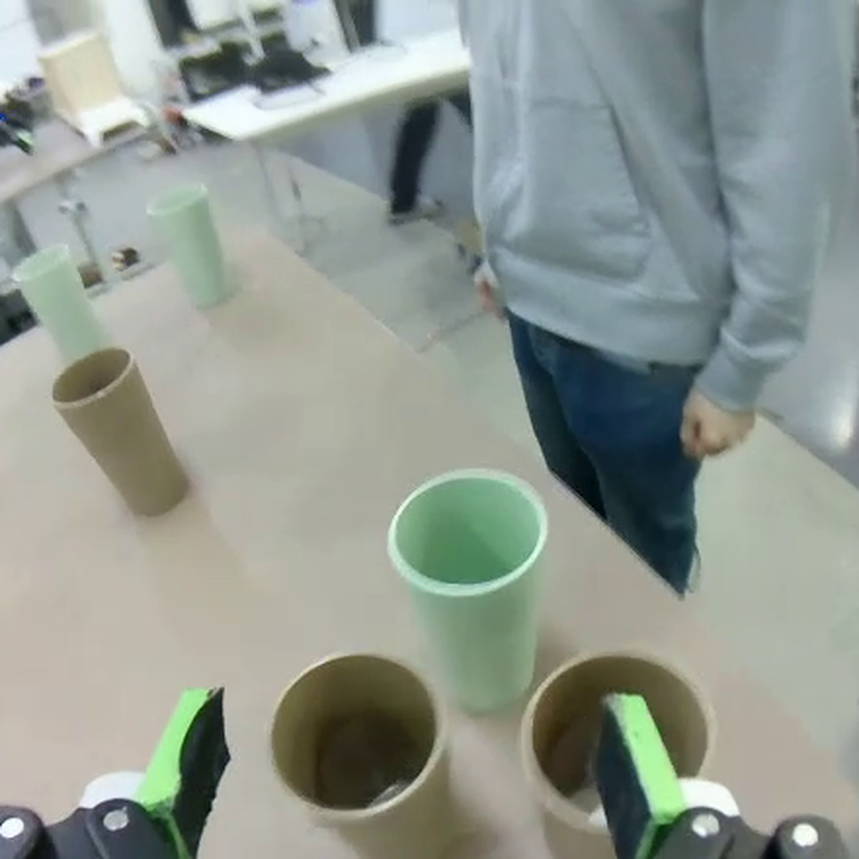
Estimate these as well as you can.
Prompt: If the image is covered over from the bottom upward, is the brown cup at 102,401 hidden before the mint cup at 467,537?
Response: no

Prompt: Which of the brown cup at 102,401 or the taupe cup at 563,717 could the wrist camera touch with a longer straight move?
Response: the brown cup

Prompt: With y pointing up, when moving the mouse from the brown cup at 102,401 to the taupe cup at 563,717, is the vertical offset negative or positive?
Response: negative

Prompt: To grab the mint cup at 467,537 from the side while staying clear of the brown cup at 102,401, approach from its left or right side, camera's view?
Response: right

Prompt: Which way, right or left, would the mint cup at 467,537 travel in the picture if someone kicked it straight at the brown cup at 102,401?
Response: left

